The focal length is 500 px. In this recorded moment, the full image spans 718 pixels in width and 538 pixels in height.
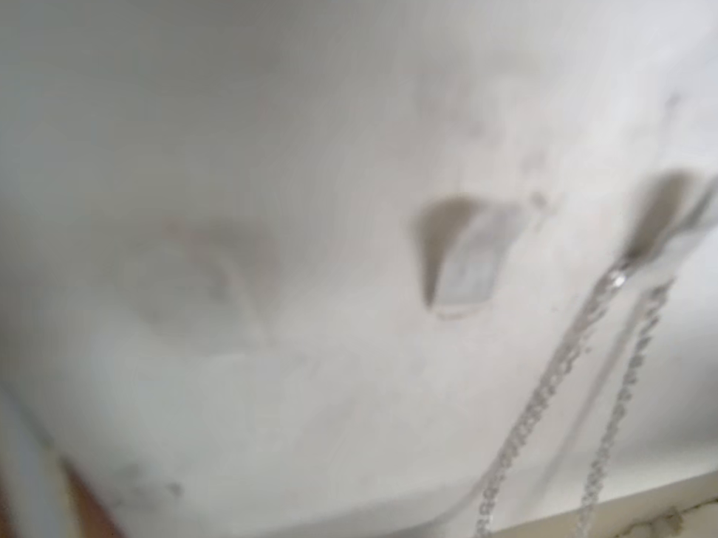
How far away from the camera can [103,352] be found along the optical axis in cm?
5.4

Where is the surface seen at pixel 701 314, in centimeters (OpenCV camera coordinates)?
(5.6, 0.7, 7.2)

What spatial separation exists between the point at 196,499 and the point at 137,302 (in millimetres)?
31

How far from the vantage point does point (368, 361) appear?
0.196ft

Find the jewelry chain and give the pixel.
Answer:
(542, 398)

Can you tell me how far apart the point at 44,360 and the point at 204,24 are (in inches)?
1.30

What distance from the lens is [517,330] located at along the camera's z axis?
0.06 metres

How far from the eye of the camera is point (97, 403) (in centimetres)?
5.7

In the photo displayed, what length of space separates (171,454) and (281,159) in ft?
0.12

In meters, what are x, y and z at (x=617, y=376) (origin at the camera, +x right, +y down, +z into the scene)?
(0.044, 0.017, 0.077)

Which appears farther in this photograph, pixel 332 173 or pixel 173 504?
pixel 173 504

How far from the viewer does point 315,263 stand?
0.05 meters

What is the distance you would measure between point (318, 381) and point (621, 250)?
0.134 feet

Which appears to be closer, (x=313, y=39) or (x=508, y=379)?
(x=313, y=39)

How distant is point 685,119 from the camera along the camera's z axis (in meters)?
0.05

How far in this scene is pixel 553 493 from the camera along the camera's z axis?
0.329 feet

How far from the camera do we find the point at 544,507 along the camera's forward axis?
104mm

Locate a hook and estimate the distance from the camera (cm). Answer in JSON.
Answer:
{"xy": [697, 225], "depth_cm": 5.9}
